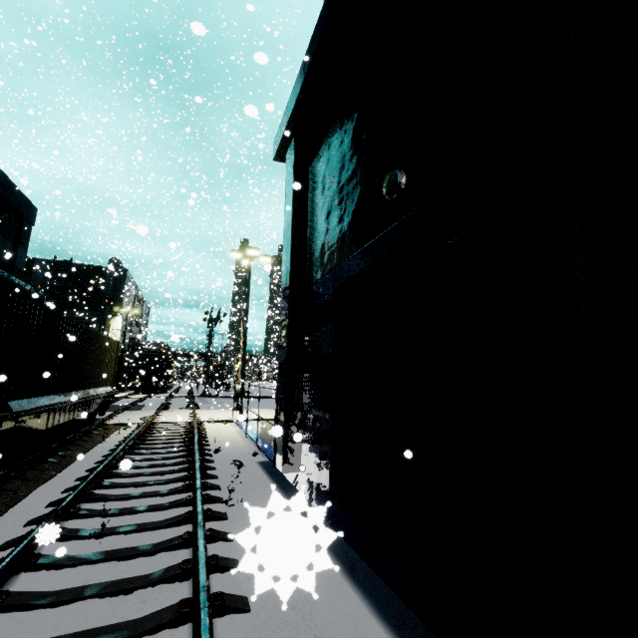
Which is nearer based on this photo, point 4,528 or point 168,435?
point 4,528

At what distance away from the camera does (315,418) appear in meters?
7.84

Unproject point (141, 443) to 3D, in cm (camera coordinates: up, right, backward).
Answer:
(-425, -610, -1093)

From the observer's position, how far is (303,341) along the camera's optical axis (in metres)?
9.08

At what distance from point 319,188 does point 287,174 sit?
220cm

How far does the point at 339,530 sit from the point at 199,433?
8.76 meters

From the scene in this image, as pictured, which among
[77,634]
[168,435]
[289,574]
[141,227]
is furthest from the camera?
[168,435]

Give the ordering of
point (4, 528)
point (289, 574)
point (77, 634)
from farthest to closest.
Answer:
point (4, 528)
point (77, 634)
point (289, 574)

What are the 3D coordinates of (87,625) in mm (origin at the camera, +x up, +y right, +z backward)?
(-2967, -2244, -3088)

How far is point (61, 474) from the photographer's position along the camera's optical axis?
800 cm

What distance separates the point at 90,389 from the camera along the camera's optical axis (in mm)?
13039

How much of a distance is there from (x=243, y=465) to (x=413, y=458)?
5.66 metres

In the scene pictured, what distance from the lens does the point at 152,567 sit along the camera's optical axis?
4.01 m

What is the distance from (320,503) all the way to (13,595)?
4497 millimetres

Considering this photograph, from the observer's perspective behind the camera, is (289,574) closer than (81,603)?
Yes

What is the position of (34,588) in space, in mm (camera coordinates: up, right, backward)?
(-3008, -3175, -3559)

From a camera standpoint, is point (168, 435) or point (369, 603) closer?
point (369, 603)

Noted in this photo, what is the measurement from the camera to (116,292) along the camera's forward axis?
3822 cm

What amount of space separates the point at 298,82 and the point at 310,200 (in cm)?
305

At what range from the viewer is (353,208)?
6.83 metres

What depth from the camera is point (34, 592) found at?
11.2 feet

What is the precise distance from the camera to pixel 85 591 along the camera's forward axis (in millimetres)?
3482

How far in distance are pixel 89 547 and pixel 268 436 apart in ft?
30.1
